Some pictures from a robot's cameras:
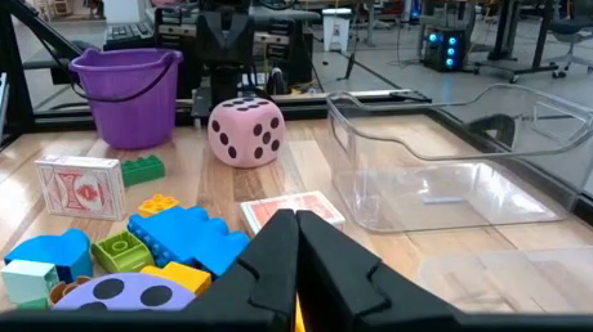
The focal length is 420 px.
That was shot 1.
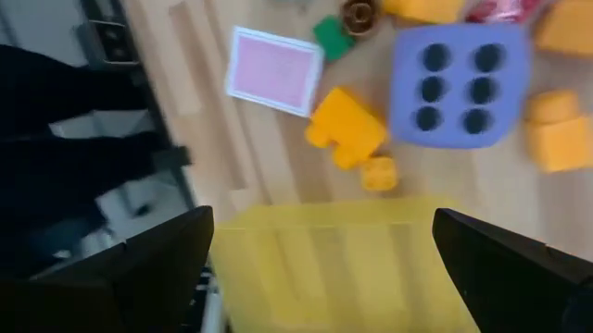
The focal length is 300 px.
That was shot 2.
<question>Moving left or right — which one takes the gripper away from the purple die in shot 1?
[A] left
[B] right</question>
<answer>B</answer>
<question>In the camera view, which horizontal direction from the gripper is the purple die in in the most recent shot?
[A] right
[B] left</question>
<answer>A</answer>
